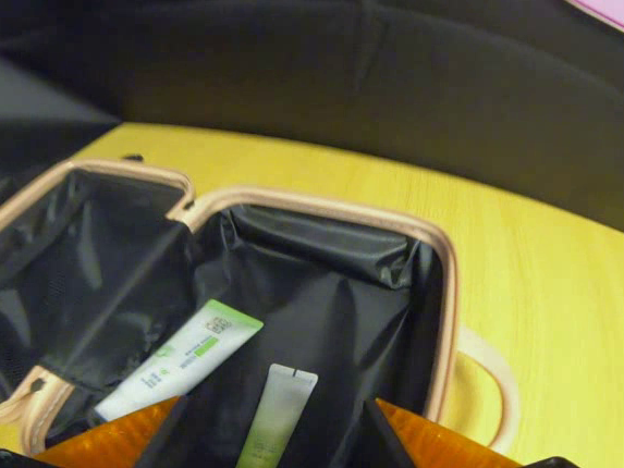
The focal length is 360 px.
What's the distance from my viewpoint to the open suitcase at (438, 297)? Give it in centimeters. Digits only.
24.4
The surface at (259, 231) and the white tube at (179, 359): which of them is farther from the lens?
surface at (259, 231)
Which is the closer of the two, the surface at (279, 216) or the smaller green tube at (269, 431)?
smaller green tube at (269, 431)
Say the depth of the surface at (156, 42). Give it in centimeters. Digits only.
36.1
